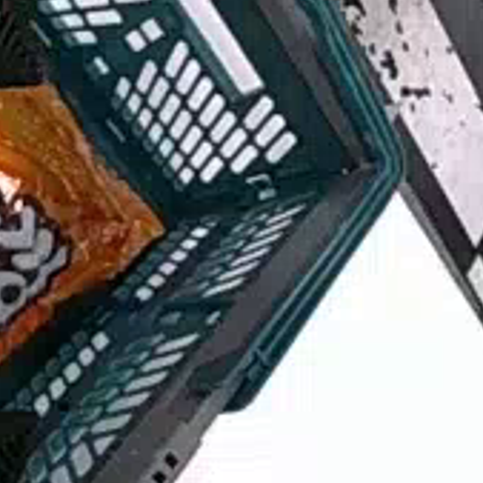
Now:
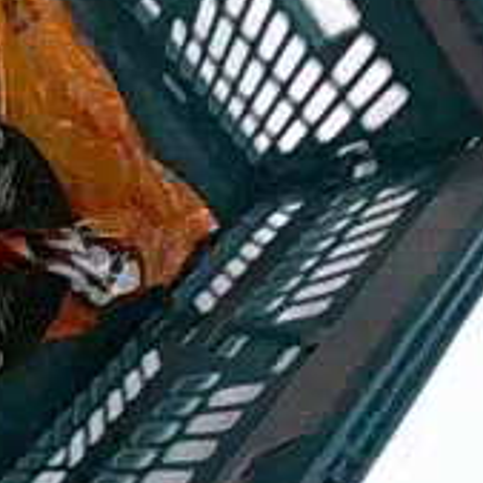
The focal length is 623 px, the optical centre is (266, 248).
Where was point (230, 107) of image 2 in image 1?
[161, 146]
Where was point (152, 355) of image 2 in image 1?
[101, 335]
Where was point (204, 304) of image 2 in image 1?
[143, 295]
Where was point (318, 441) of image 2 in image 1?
[239, 353]
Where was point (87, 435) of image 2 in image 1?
[49, 396]
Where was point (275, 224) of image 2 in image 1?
[198, 235]
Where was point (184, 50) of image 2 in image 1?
[126, 100]
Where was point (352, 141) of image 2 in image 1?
[258, 173]
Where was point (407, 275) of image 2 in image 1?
[296, 255]
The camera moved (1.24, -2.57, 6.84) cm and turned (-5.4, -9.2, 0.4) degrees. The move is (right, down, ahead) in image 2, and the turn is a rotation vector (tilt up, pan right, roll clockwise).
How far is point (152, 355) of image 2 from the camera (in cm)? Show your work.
Match in image 1: (101, 335)
Lens distortion: small
Corrected for the turn = (101, 335) rotated by (5.4, 9.2, -0.4) degrees = (206, 275)
Shift in y = 275 − 355 = -80 px
Pixels from centre = 275 − 248 = 27 px
Depth = (focal length × move down − pixels from centre × move ahead) ÷ shift = (623 × (-2.57) − 27 × 6.84) ÷ (-80) = (-1601.11 − 184.68) ÷ (-80) = -1785.79 ÷ (-80) = 22.3 cm
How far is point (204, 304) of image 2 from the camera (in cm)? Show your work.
Match in image 1: (143, 295)
Lens distortion: small
Corrected for the turn = (143, 295) rotated by (5.4, 9.2, -0.4) degrees = (245, 236)
Shift in y = 236 − 304 = -68 px
Pixels from centre = 236 − 248 = -12 px
Depth = (focal length × move down − pixels from centre × move ahead) ÷ shift = (623 × (-2.57) − (-12) × 6.84) ÷ (-68) = (-1601.11 − (-82.08)) ÷ (-68) = -1519.03 ÷ (-68) = 22.3 cm
